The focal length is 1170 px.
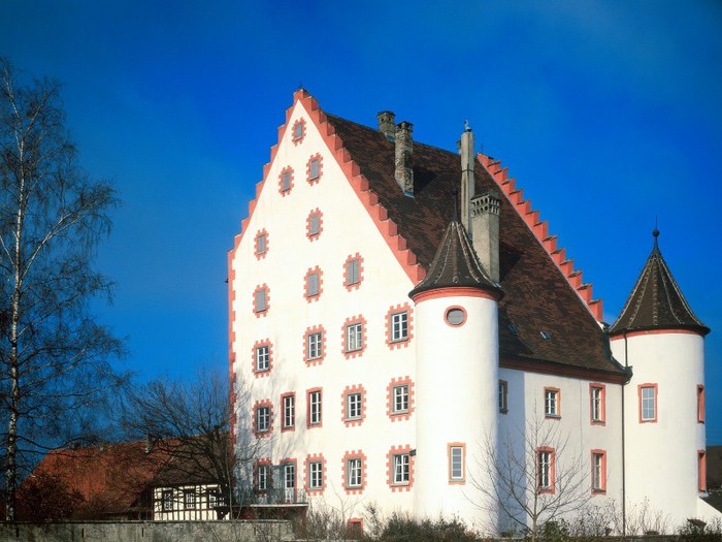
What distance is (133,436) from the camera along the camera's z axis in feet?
157

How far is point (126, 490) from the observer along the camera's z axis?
49938 millimetres

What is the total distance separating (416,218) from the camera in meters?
46.3

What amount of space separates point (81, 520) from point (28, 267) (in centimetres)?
773

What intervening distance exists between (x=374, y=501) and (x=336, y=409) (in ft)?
14.0

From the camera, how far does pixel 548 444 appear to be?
43844 mm

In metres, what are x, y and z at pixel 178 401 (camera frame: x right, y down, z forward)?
(-7.39, 5.28, 47.38)

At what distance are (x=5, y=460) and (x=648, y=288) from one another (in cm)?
2813

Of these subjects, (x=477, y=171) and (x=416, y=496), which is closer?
(x=416, y=496)

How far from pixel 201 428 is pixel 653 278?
773 inches

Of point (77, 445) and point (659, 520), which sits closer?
point (77, 445)

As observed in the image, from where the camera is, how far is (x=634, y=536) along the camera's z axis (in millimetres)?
36094

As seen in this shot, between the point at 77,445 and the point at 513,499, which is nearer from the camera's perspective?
the point at 77,445

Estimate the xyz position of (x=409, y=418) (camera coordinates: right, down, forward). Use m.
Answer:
(1.74, 5.23, 41.41)

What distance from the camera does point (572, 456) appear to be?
4481 cm

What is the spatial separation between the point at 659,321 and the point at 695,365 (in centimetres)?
233

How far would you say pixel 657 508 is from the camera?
45.6 metres

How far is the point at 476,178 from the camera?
54094 millimetres

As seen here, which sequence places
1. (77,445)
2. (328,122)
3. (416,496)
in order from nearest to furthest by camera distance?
1. (77,445)
2. (416,496)
3. (328,122)

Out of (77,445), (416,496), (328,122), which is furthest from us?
(328,122)

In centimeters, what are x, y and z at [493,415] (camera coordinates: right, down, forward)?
(454, 495, 3997)

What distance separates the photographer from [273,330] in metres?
49.1

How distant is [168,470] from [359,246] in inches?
493
